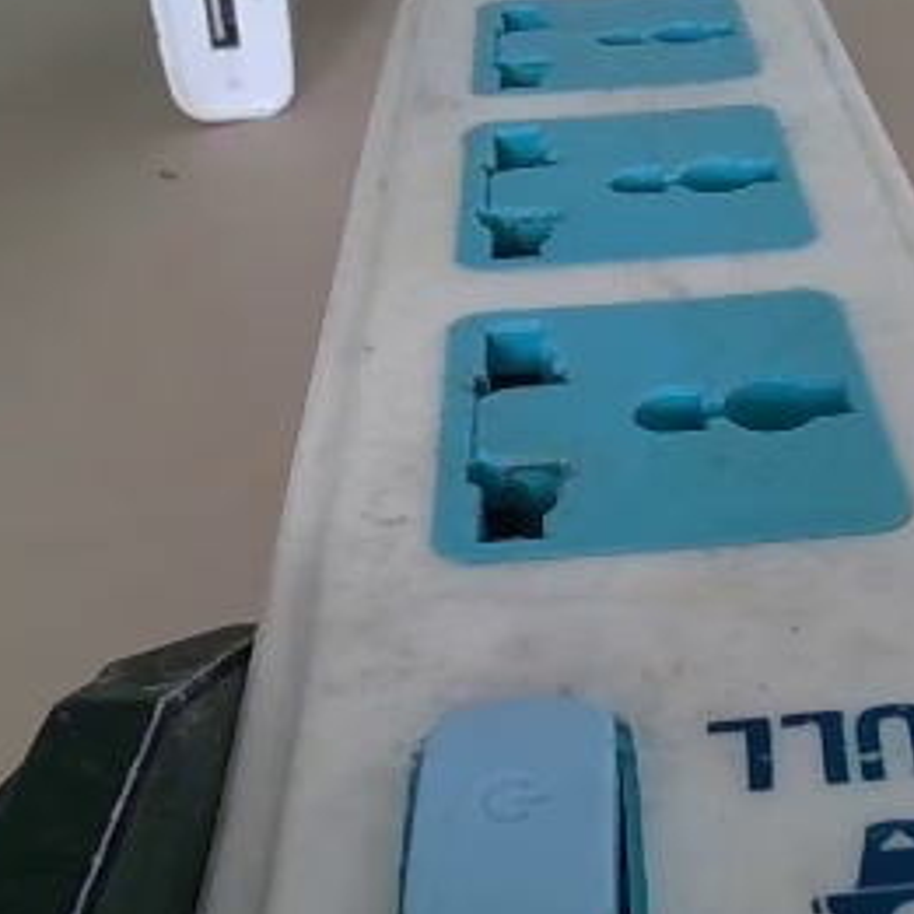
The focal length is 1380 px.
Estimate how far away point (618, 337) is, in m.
0.111
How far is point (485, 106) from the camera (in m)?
0.149
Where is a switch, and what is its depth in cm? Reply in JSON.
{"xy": [509, 908], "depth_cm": 6.6}
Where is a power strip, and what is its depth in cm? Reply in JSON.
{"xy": [730, 884], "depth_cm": 7.0}
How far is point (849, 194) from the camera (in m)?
0.128
